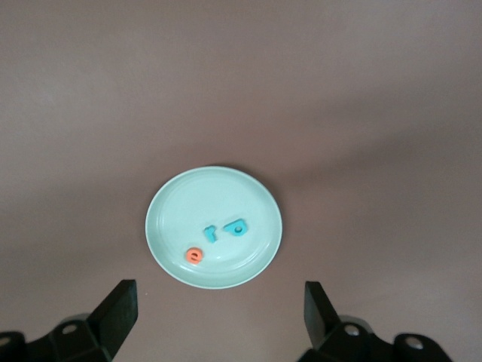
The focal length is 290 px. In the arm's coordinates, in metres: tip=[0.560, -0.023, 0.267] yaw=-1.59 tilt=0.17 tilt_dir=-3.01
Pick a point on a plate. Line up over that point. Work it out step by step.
Plate: pixel (215, 225)
Going straight down, the gripper lands at: (228, 172)
Offset right in the picture ≈ -0.022 m
Offset up in the picture ≈ -0.085 m
Picture right, in the arm's axes = (cos(yaw), sin(yaw)) = (cos(-1.59), sin(-1.59)) = (-0.019, -1.000)
Picture up, in the arm's axes = (-sin(yaw), cos(yaw)) = (1.000, -0.019)
Move = offset right × picture right + offset up × picture up = -0.022 × (-0.019, -1.000) + (-0.085) × (1.000, -0.019) = (-0.085, 0.024) m
Goal = tip + move = (0.560, -0.023) + (-0.085, 0.024) = (0.475, 0.001) m
Distance to move = √((-0.085)² + 0.024²) = 0.088 m
Already lined up (within 0.02 m)? 0.088 ≥ 0.02, so no
